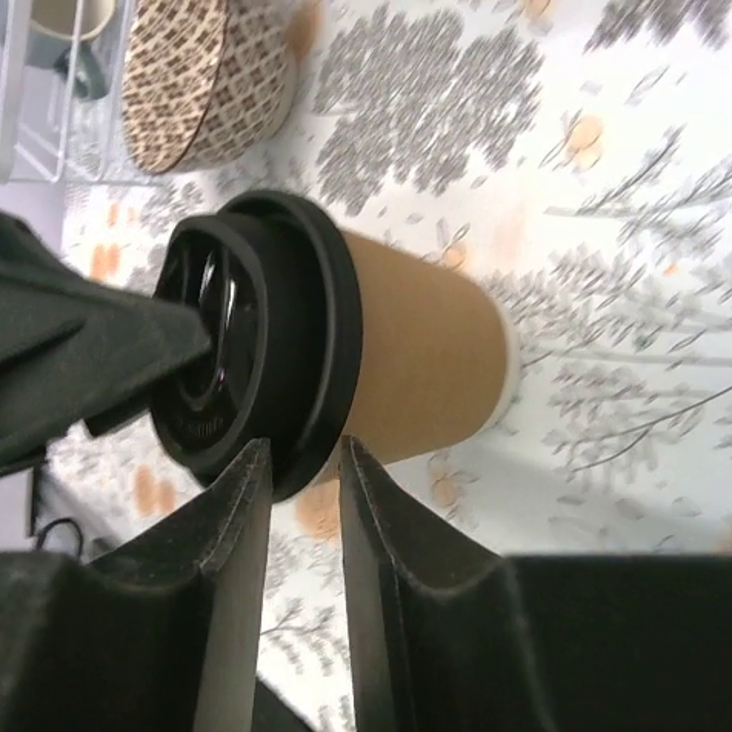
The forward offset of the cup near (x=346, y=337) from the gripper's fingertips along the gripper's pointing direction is 0.6 inches.
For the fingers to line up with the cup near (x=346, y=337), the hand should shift 0.4 inches right.
